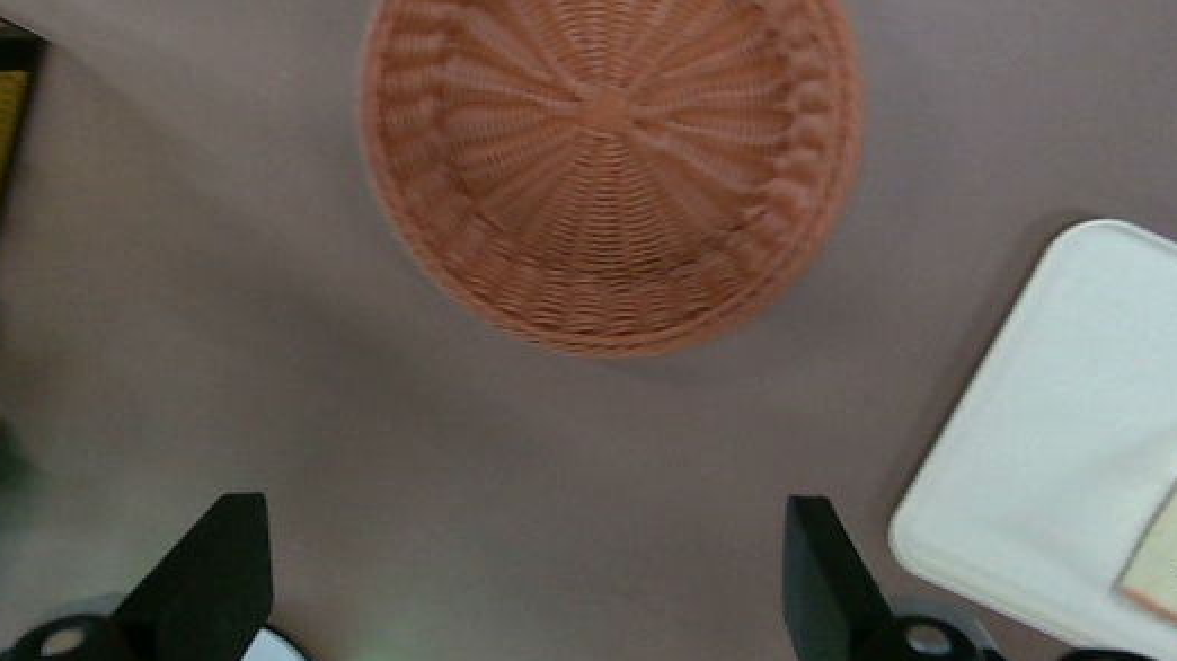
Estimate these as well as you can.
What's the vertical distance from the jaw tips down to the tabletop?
41.1 centimetres

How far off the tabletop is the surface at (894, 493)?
0.0 centimetres

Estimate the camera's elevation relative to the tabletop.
55.6 centimetres

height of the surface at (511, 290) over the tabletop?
3.5 centimetres

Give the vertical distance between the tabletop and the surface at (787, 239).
5.1 centimetres

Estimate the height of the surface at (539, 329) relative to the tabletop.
4.8 centimetres

